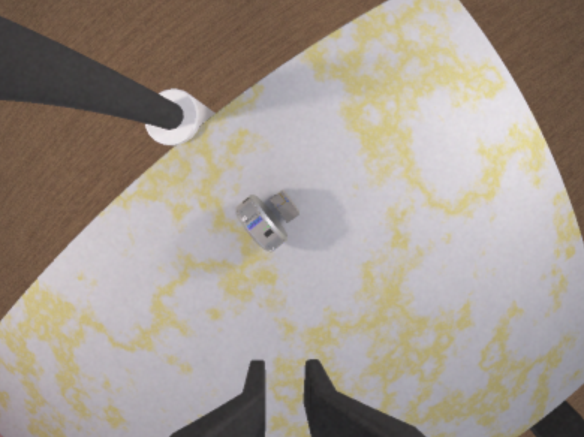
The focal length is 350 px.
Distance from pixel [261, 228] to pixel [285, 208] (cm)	4.9 cm
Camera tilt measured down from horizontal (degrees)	82 degrees
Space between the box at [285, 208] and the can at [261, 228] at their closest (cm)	1.3 cm
